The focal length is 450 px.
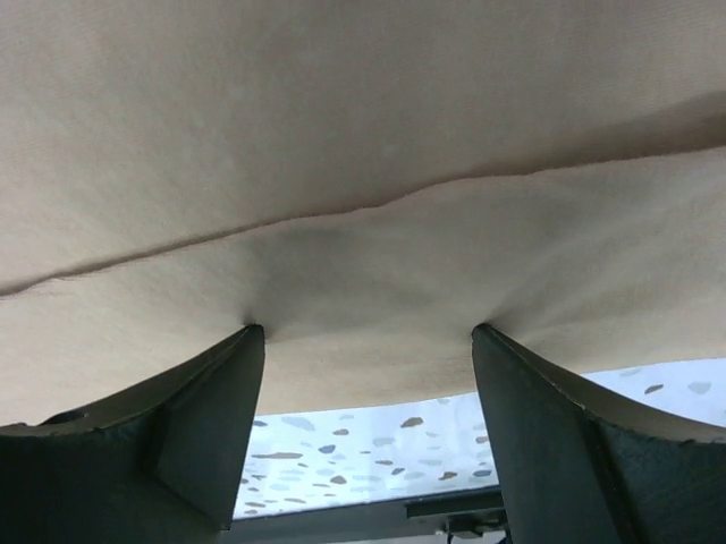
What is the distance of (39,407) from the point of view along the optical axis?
0.202 metres

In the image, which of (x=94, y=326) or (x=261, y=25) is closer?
(x=261, y=25)

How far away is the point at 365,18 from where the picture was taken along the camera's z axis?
74 mm

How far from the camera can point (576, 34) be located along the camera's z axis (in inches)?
2.97

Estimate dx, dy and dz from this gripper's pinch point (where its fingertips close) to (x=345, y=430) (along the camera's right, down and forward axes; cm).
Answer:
(-1.2, 5.9, 7.7)

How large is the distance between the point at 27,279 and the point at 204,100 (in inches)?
3.61

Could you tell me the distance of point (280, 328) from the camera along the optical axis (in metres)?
0.147

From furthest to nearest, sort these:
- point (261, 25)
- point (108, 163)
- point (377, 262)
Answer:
point (377, 262), point (108, 163), point (261, 25)

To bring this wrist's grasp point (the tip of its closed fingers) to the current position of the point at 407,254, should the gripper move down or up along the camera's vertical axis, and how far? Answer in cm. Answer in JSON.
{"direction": "up", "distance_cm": 2.4}

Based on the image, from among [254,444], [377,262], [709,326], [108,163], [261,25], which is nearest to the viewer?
[261,25]

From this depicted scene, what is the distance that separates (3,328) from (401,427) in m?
0.167

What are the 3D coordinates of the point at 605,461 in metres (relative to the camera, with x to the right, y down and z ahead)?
(0.034, 0.027, 0.065)

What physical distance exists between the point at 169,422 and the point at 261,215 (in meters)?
0.053

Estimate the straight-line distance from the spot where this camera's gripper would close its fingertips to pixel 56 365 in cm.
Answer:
12.4

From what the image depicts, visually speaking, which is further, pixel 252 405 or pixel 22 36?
pixel 252 405

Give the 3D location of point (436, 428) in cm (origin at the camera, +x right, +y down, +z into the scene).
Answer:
(3.2, 7.5, 22.2)

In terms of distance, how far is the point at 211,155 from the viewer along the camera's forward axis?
97mm

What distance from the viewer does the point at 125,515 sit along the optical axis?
0.067 meters

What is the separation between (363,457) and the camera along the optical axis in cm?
26.2

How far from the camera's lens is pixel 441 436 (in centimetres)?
23.1

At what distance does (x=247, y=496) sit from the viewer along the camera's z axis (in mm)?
347

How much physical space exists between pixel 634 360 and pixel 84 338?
0.197 metres

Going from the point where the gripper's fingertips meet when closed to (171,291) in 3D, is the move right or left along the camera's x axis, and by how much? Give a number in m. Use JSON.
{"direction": "left", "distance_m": 0.059}

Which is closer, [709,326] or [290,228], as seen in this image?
[290,228]

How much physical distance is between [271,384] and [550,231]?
0.122m

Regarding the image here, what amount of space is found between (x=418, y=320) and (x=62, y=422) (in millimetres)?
97

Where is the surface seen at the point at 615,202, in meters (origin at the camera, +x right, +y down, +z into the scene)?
(0.056, -0.018, 0.102)
